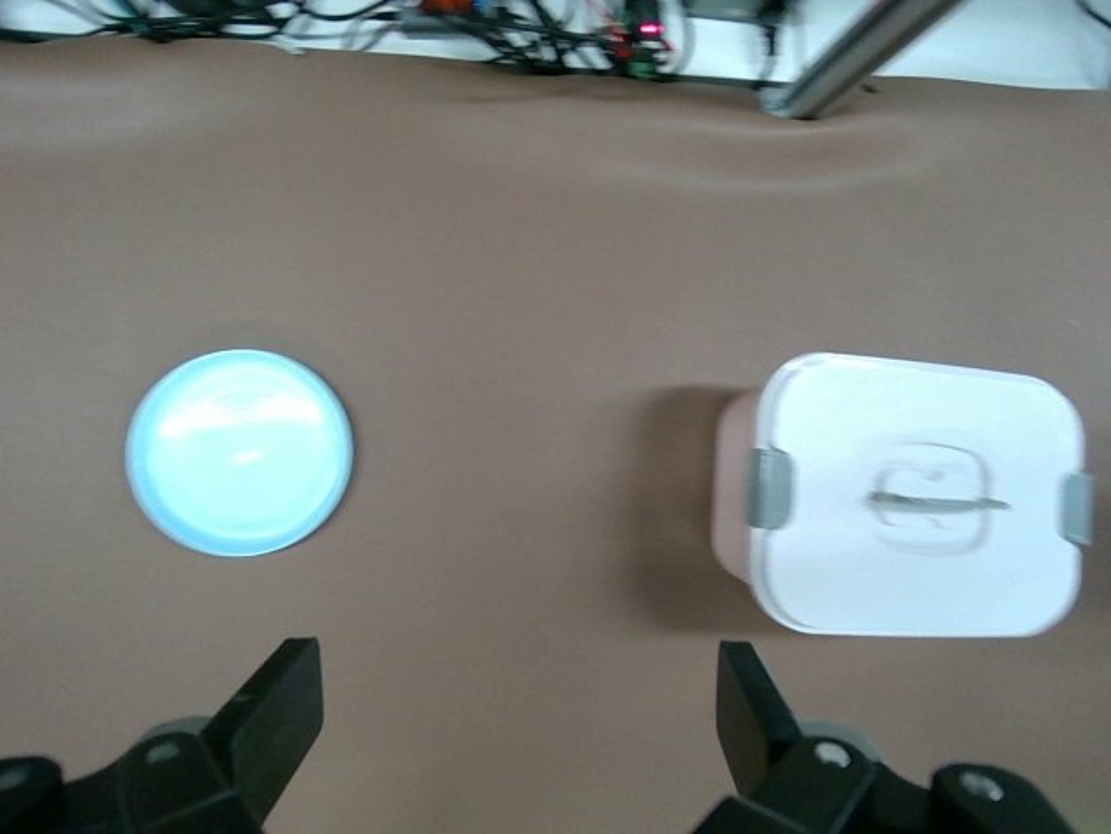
Tell me how wide the light-blue plate is. Report lengths in cm. Reply in plain English.
I'd put it at 19.4 cm.
Looking at this photo, what's the depth of the light-blue plate in cm? Reply in plain English.
Roughly 61.4 cm.
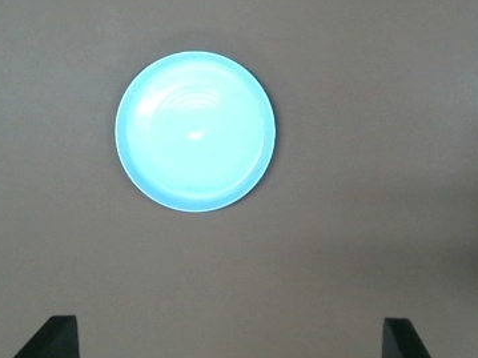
Tell me how wide the blue plate is. Report lengths in cm. Reply in plain English.
I'd put it at 18.8 cm.
Looking at this photo, what's the depth of the blue plate in cm? Reply in plain English.
Roughly 61.2 cm.
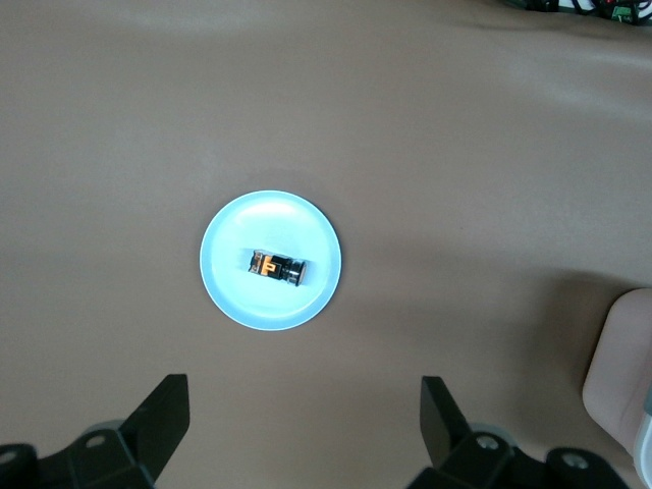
Tell me how wide the light blue plate is. Report lengths in cm. Reply in plain English.
I'd put it at 18.7 cm.
Looking at this photo, what's the depth of the light blue plate in cm? Reply in plain English.
Roughly 53.0 cm.
